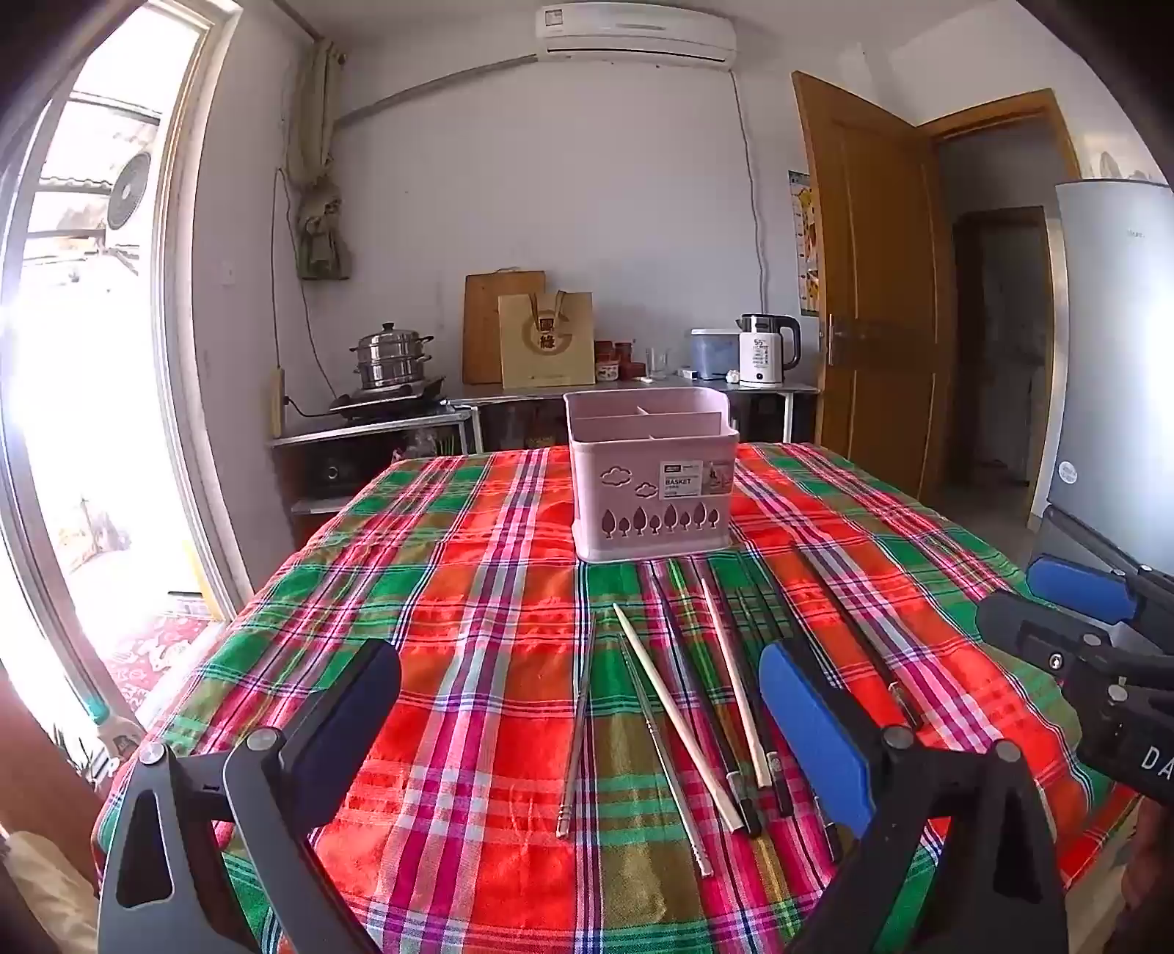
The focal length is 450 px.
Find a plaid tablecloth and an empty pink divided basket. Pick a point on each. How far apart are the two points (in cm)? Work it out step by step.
Plaid tablecloth: pixel (456, 587), depth ≈ 36.5 cm
Empty pink divided basket: pixel (652, 478), depth ≈ 38.2 cm
Difference in the image plane ≈ 18.9 cm
Depth difference = 38.2 - 36.5 = 1.7 cm
Distance = √(difference in the image plane² + depth difference²) = √(18.9² + 1.7²) = 19.0 cm
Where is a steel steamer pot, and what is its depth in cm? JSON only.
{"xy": [388, 357], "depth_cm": 134.3}
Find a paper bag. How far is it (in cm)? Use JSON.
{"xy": [547, 338], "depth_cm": 141.0}
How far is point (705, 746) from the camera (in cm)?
21.2
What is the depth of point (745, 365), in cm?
132.7
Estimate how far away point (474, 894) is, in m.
0.135
